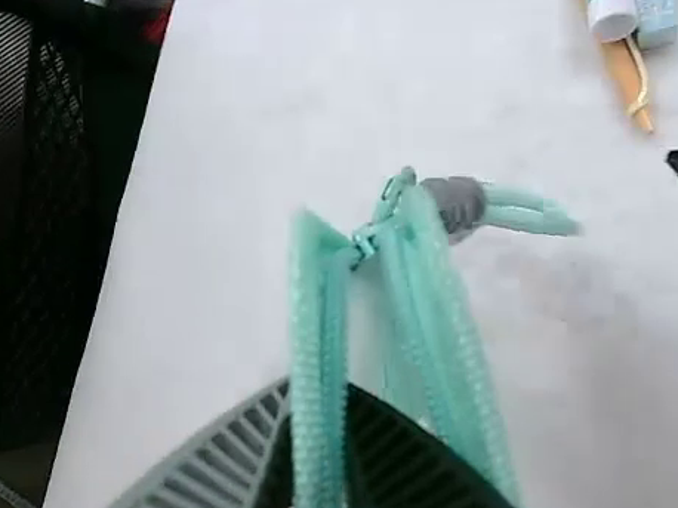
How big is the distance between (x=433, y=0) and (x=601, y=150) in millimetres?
128

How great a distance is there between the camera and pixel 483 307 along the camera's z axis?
0.327m

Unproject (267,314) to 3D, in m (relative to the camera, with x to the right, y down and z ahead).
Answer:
(-0.042, 0.036, 0.395)

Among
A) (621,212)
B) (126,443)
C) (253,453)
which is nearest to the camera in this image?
(253,453)

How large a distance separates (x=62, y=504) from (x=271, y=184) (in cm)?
26.6

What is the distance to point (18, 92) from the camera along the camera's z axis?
0.577 metres

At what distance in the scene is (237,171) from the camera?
1.381ft

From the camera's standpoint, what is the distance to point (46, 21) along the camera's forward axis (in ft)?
1.950

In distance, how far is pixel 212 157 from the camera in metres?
0.433

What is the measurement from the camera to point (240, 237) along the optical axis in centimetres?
41.3

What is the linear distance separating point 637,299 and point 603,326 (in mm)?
19

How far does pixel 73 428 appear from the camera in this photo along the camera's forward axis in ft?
1.529

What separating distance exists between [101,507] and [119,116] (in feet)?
1.222

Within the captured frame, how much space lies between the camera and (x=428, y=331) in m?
0.126

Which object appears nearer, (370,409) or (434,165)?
(370,409)

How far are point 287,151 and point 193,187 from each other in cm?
7.6

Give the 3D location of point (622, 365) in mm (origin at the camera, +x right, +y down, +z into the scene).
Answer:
(125, 49, 290)

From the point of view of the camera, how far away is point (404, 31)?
0.372m

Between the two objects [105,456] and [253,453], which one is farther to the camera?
[105,456]

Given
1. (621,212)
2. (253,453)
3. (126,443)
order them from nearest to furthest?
1. (253,453)
2. (621,212)
3. (126,443)

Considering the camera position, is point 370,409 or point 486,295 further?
point 486,295

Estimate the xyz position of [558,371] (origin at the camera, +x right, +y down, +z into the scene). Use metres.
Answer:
(0.101, 0.054, 0.304)

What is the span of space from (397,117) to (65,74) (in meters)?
0.396
